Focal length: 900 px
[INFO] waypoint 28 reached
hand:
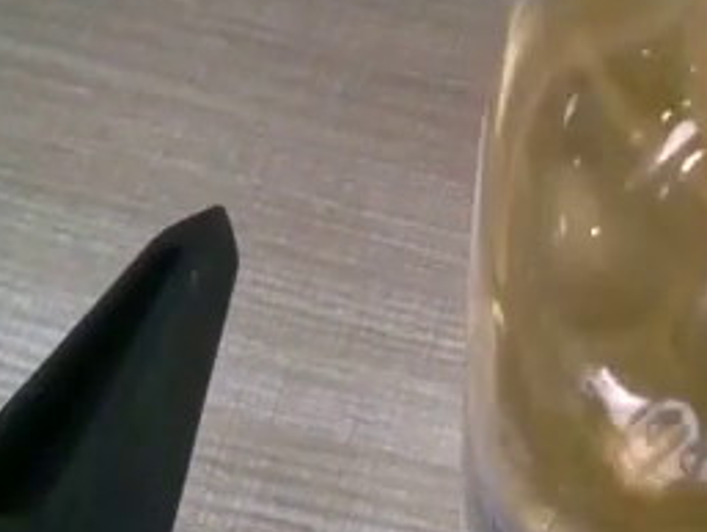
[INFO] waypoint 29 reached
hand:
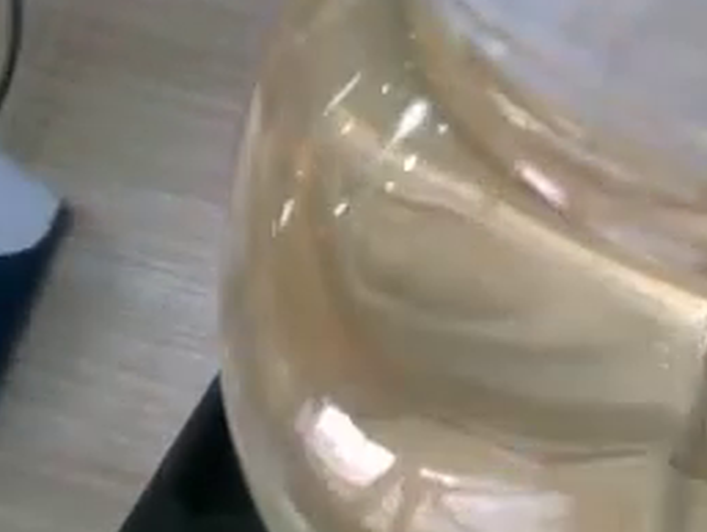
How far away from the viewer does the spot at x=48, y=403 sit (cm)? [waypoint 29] 37.5 centimetres
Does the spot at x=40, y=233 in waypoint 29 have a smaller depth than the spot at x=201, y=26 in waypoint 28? No
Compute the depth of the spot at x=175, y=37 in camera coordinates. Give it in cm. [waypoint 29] 45.4 centimetres
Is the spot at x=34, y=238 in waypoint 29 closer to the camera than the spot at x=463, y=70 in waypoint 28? No
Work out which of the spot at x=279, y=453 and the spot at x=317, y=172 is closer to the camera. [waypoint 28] The spot at x=279, y=453
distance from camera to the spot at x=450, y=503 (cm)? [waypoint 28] 20.6 centimetres
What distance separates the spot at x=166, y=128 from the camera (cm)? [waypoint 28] 26.8 centimetres
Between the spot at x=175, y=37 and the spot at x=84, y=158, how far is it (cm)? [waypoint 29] 7.5 centimetres
